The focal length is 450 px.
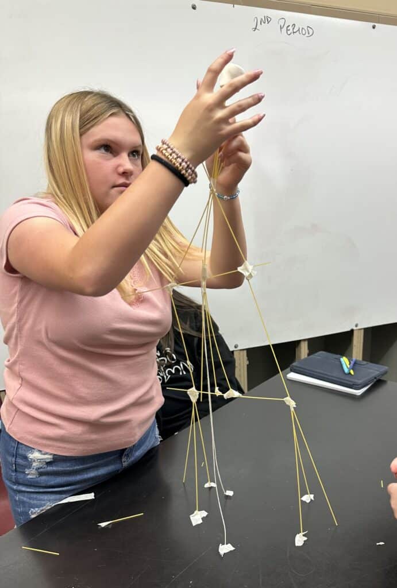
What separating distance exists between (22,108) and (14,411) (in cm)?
100

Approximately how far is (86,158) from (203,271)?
0.29 meters

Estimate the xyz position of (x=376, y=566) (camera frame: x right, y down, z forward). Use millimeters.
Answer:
(222, 341, 565)

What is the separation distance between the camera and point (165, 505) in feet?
2.31

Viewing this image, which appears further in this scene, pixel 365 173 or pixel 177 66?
pixel 365 173

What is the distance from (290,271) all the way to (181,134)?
137 centimetres

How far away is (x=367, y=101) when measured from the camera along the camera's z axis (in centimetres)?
181

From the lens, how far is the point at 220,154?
0.71 m

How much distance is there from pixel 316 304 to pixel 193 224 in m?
0.64

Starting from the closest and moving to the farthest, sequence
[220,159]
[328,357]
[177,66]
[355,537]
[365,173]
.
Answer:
[355,537]
[220,159]
[328,357]
[177,66]
[365,173]

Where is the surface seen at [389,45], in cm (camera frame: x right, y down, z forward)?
(76, -99, 179)

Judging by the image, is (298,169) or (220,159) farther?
(298,169)

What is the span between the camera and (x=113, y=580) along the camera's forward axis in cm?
56

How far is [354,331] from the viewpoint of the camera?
204cm

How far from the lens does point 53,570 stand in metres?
0.58

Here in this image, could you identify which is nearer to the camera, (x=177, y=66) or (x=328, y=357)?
(x=328, y=357)

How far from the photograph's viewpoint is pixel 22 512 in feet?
2.62

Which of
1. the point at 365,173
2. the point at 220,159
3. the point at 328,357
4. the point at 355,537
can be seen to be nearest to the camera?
the point at 355,537

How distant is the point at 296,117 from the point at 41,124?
0.92m

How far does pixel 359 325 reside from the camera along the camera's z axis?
2016 mm

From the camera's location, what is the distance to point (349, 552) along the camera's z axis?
1.93ft

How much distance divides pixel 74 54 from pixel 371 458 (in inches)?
54.7

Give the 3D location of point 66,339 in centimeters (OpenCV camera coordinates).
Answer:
(-21, 7, 72)
